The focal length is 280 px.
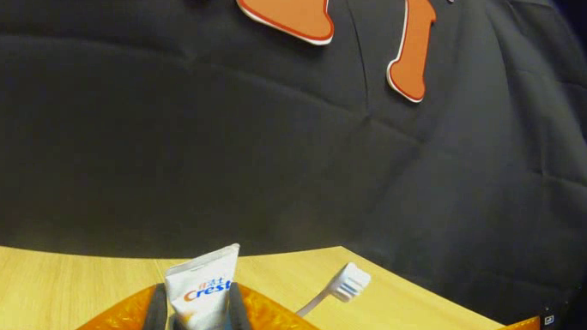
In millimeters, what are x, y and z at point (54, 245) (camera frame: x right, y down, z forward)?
(-330, 137, 265)

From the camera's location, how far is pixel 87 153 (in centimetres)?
25.9

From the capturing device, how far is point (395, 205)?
69.1 centimetres

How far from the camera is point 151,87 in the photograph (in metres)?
0.28

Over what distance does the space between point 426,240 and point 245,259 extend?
2.203ft

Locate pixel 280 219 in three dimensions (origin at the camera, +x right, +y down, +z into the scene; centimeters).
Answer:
(-2.1, 11.1, 48.7)

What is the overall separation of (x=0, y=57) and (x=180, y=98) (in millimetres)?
240

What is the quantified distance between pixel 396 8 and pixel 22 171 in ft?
2.42

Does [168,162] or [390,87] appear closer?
[168,162]

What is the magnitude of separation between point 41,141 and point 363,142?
53.2cm

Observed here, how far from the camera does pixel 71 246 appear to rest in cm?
28.3

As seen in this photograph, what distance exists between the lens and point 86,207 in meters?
0.28

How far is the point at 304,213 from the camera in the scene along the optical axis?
0.52m

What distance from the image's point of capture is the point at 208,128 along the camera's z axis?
13.51 inches

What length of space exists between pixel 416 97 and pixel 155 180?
1.949ft

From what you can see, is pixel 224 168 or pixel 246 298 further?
pixel 224 168

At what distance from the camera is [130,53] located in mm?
249

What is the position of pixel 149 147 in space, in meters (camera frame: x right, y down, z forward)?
(-0.176, -0.026, 0.305)

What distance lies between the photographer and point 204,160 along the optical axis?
0.36 m

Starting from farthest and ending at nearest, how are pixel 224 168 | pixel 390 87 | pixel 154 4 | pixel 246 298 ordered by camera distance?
1. pixel 390 87
2. pixel 224 168
3. pixel 154 4
4. pixel 246 298

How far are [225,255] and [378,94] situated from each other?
47.3 centimetres

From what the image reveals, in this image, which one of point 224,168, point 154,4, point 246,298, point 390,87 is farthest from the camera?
point 390,87

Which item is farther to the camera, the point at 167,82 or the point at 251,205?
the point at 251,205
